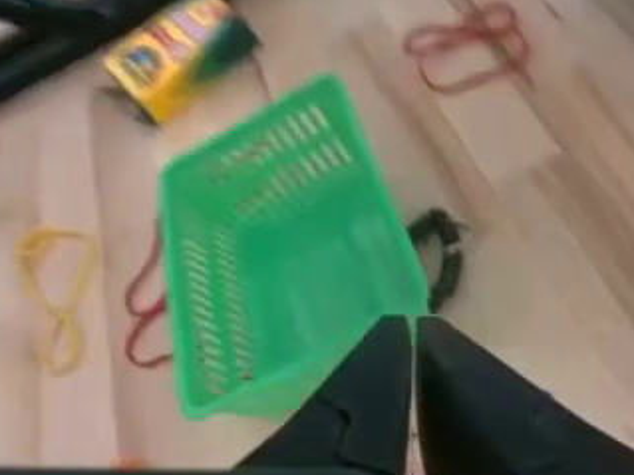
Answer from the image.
camera range to the basket near (x=285, y=247) (m) = 0.37
the spot at (x=56, y=277) or the spot at (x=519, y=328) in front = spot at (x=519, y=328)
the spot at (x=150, y=88) depth (from camera) (m) = 0.45
the spot at (x=22, y=428) depth from viewpoint (m) = 0.37
estimated 3D distance, the spot at (x=0, y=245) to the basket near (x=285, y=247) (m) = 0.22
depth reading for the spot at (x=261, y=364) (m) = 0.32
